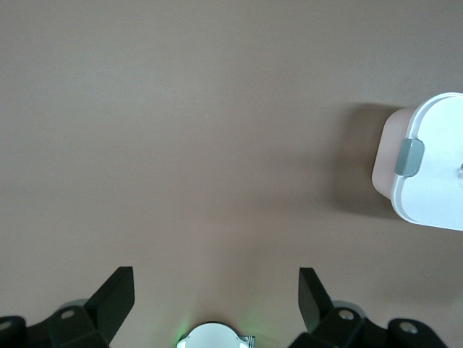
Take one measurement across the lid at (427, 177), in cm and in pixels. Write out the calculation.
Real size ~ 22.4 cm
Edge pixels: (427, 101), (427, 225)
Apparent size = 225 - 101 = 124 px
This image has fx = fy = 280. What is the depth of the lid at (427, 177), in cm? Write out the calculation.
Depth = focal length * real size / apparent size = 280 * 22.4 / 124 = 50.6 cm
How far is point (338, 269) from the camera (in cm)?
70.0
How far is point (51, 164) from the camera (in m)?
0.636
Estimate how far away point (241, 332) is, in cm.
73.6
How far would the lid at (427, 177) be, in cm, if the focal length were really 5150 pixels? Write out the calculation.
Depth = focal length * real size / apparent size = 5150 * 22.4 / 124 = 930.3 cm
